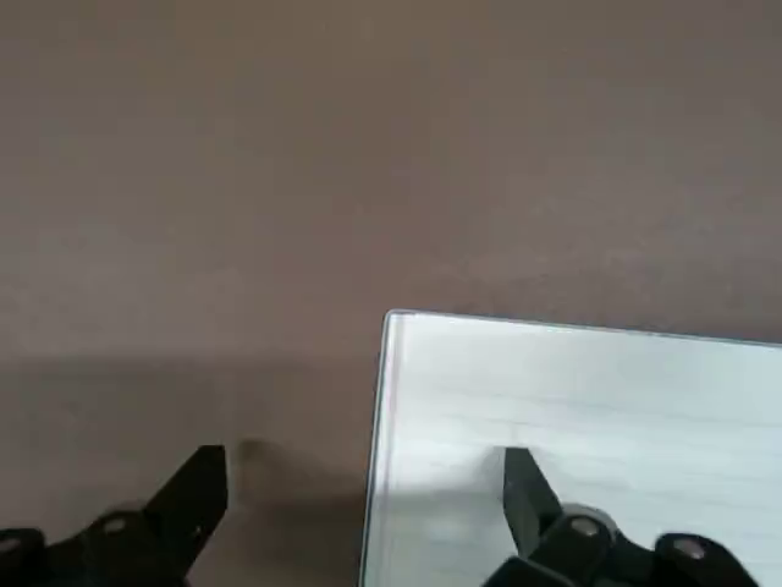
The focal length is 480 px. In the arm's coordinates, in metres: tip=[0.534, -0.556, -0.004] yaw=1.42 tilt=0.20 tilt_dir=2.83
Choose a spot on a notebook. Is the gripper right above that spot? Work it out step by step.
Notebook: pixel (650, 428)
Where the gripper would land: (368, 454)
Offset right in the picture ~ 0.088 m
Offset up in the picture ~ 0.010 m
Picture right, in the arm's axes = (cos(yaw), sin(yaw)) = (cos(1.42), sin(1.42)) = (0.150, 0.989)
Picture up, in the arm's axes = (-sin(yaw), cos(yaw)) = (-0.989, 0.150)
Move = offset right * picture right + offset up * picture up = 0.088 * (0.150, 0.989) + 0.010 * (-0.989, 0.150) = (0.003, 0.089) m
Target = tip + move = (0.534, -0.556) + (0.003, 0.089) = (0.537, -0.467) m
Distance to move = sqrt(0.003**2 + 0.089**2) = 0.089 m
Lined up (within 0.02 m)? 0.089 >= 0.02, so no
